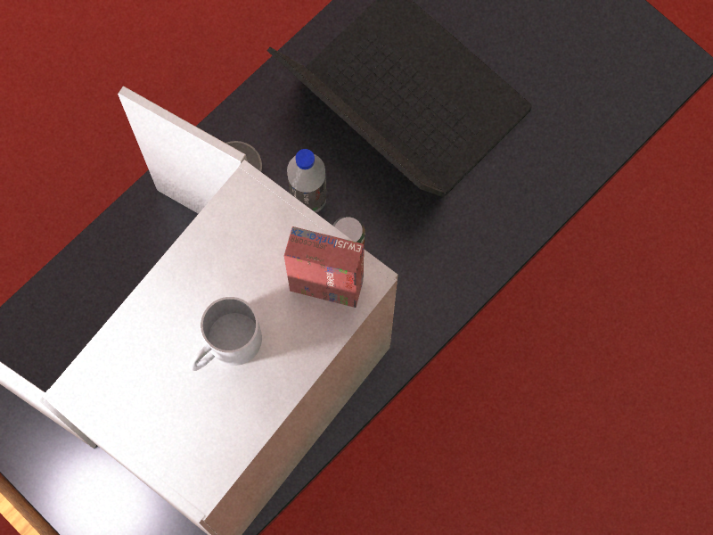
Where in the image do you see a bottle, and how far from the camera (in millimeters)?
(307, 179), 2282 millimeters

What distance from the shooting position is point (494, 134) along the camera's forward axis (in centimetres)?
245.3

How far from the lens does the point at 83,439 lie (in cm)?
222.2

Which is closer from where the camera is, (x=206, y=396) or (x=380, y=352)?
(x=206, y=396)

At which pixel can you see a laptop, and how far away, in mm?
(413,93), 2473 mm

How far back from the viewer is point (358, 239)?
7.460 feet

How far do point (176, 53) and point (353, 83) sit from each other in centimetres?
114.6

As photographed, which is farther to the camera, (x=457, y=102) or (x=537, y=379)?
(x=537, y=379)

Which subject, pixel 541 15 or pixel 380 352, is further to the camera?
pixel 541 15

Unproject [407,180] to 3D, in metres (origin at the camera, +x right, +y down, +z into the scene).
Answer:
(0.087, -0.148, 2.443)

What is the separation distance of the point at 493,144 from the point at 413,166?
15.7 cm

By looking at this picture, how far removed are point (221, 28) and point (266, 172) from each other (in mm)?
1185

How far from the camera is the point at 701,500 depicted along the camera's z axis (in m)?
3.222

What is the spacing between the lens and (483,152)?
244.4cm

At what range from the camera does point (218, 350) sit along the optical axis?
184.5cm

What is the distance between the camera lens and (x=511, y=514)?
321.3 centimetres

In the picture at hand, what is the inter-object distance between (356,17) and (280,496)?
0.847m

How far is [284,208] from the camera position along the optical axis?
1982mm

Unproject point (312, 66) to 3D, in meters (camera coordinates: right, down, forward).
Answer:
(-0.077, -0.349, 2.487)
